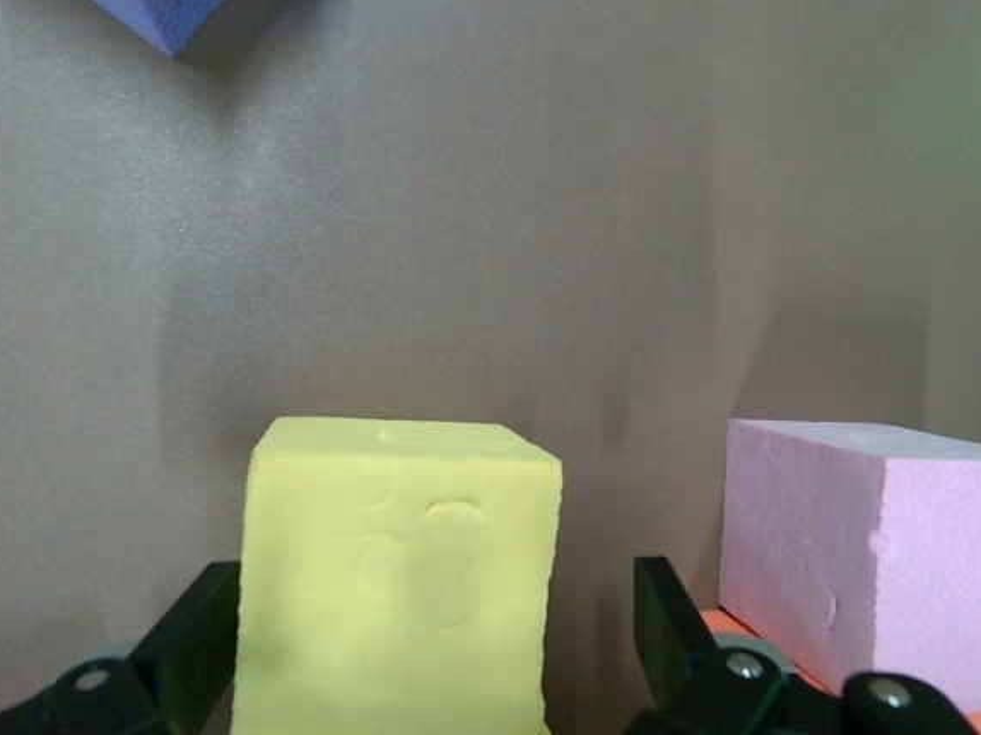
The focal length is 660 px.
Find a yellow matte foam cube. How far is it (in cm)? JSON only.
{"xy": [402, 537], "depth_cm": 12.5}
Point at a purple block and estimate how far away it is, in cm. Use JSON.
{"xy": [877, 537], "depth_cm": 14.8}
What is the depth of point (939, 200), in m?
0.226
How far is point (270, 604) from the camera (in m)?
0.120
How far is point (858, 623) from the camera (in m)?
0.151
